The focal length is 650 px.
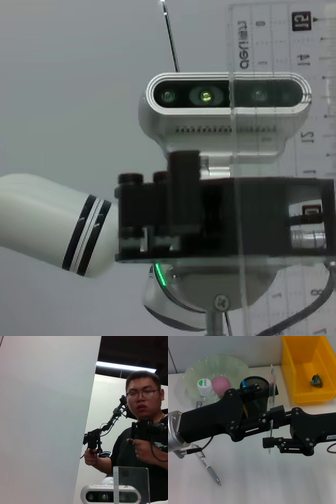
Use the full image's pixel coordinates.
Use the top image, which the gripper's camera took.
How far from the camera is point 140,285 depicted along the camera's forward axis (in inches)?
32.31

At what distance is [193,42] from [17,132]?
0.801ft

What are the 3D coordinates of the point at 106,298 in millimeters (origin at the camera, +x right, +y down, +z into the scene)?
(-77, 164, 820)

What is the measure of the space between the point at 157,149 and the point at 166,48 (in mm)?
125

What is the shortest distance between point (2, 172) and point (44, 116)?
0.09m

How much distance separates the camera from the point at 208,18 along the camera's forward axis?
2.608ft

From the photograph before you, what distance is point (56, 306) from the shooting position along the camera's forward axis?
81.6 centimetres

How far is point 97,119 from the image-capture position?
798 mm

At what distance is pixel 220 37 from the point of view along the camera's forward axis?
0.80 metres

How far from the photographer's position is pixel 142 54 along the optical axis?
2.605 ft

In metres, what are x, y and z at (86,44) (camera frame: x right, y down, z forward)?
(-0.101, -0.153, 0.789)

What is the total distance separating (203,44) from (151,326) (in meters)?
0.36

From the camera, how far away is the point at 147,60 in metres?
0.80

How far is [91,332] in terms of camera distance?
2.698 ft
